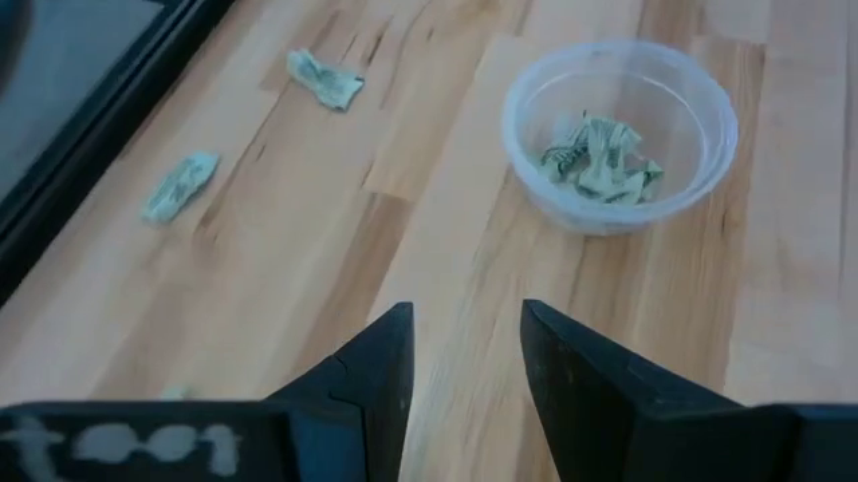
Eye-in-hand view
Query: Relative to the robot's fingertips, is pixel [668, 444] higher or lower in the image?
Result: Lower.
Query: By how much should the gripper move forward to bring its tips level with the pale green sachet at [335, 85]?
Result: 0.228 m.
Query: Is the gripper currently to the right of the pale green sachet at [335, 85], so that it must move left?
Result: Yes.
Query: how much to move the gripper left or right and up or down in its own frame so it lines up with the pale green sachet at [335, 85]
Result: Left: 0.079 m, up: 0.058 m.
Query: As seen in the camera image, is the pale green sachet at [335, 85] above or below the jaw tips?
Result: Above.
